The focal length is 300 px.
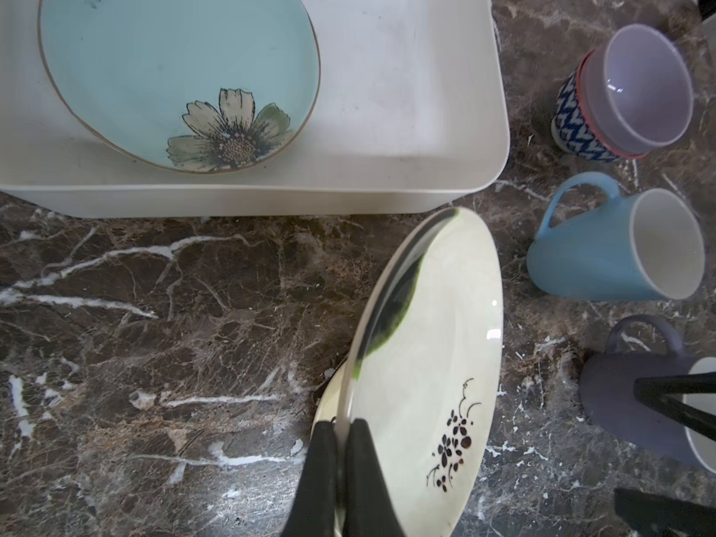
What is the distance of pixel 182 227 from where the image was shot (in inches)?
9.11

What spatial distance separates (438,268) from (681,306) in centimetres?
45.2

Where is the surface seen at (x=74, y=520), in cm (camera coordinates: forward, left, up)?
(18.9, 18.9, -15.6)

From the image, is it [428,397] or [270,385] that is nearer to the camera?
[428,397]

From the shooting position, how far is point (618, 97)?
0.358m

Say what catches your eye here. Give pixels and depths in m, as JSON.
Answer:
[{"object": "blue mug", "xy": [619, 246], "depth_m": 0.244}]

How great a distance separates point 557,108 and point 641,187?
0.184m

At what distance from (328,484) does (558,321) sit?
356 millimetres

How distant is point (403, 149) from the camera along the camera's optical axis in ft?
0.991

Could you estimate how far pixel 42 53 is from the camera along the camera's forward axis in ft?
0.626

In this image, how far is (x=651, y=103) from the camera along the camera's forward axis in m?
0.344

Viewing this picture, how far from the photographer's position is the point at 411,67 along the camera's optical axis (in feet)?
1.043

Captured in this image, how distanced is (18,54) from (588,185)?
56.4 cm

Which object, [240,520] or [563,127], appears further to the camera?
[563,127]

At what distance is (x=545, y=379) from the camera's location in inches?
12.94

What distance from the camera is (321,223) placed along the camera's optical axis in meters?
0.270

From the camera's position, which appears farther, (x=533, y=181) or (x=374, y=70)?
(x=533, y=181)

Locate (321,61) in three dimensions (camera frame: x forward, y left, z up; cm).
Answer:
(28.5, 3.6, 18.4)
